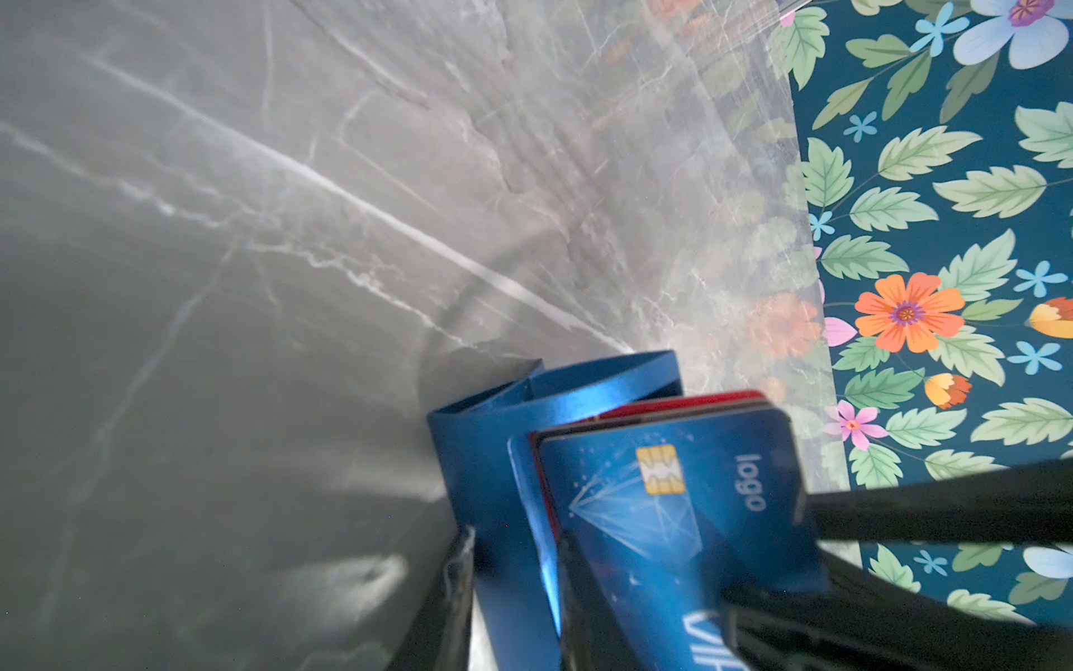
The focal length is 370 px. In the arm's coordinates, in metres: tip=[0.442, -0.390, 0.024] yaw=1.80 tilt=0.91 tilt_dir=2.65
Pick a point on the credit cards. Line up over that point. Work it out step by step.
Credit cards: at (667, 494)
Spot straight below the gripper: (521, 548)
Gap right in the image ≈ 0.007 m
Gap up in the image ≈ 0.017 m
Image right, in the arm's axes = (cos(yaw), sin(yaw)) = (cos(1.80), sin(1.80)) = (-0.227, 0.974)
Image up, in the arm's axes = (-sin(yaw), cos(yaw)) = (-0.974, -0.227)
Move = gap right × image right + gap up × image up = 0.007 × (-0.227, 0.974) + 0.017 × (-0.974, -0.227) = (-0.018, 0.003) m
New position = tip + move = (0.442, -0.390) + (-0.018, 0.003) = (0.424, -0.387) m
Length of the move = √((-0.018)² + 0.003²) = 0.018 m
Lined up before moving (within 0.02 m)? 0.018 < 0.02, so yes
